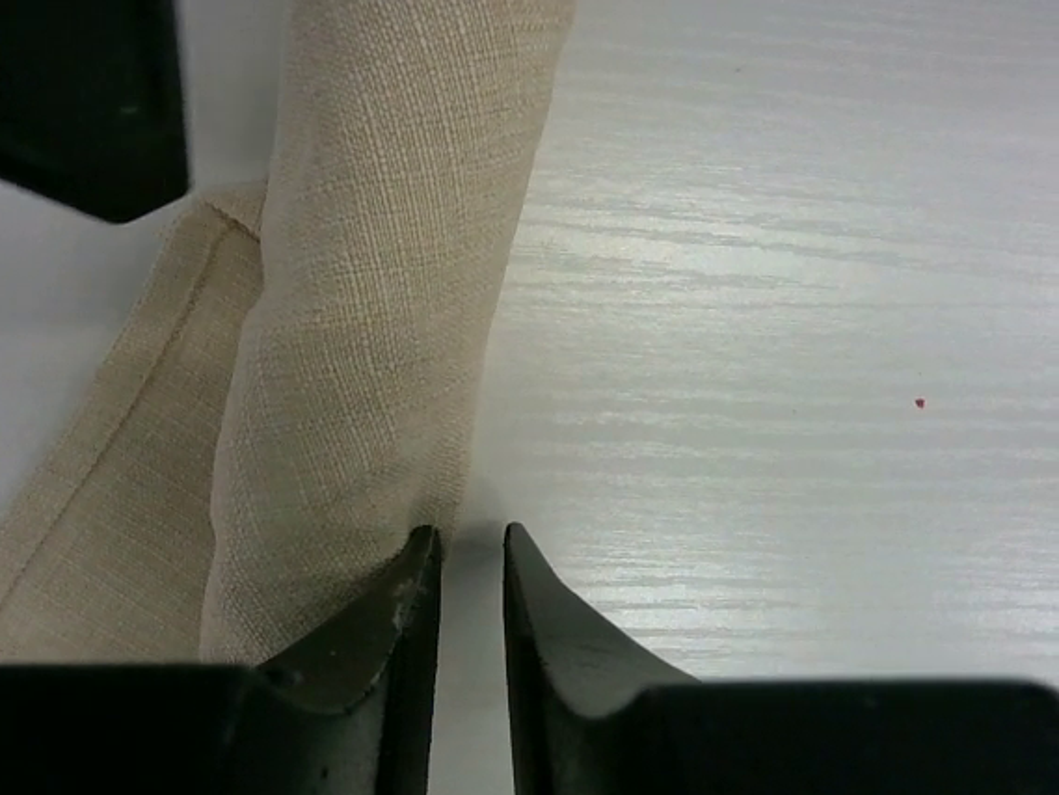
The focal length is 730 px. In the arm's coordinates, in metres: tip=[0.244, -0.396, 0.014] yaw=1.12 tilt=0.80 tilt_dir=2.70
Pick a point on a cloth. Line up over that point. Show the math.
Cloth: pixel (263, 438)
Going straight down, the gripper lands at: (466, 536)
Offset right in the image ≈ -0.033 m
Offset up in the image ≈ 0.023 m
Image right, in the arm's axes = (cos(yaw), sin(yaw)) = (cos(1.12), sin(1.12)) = (0.436, 0.900)
Image up, in the arm's axes = (-sin(yaw), cos(yaw)) = (-0.900, 0.436)
Move = offset right × image right + offset up × image up = -0.033 × (0.436, 0.900) + 0.023 × (-0.900, 0.436) = (-0.035, -0.020) m
Goal = tip + move = (0.244, -0.396) + (-0.035, -0.020) = (0.209, -0.416) m
Length of the move = √((-0.035)² + (-0.020)²) = 0.040 m
Already lined up (within 0.02 m)? 0.040 ≥ 0.02, so no
